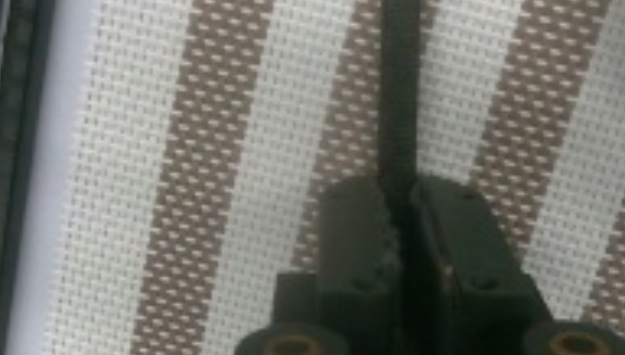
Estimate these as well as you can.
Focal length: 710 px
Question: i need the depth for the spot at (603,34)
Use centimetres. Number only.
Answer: 9.7

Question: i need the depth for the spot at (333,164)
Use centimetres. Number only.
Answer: 10.5

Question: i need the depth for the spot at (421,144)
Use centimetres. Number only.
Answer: 10.1

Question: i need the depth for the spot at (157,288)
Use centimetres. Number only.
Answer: 11.4

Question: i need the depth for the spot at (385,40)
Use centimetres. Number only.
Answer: 10.0

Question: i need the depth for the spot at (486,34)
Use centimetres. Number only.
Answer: 9.9

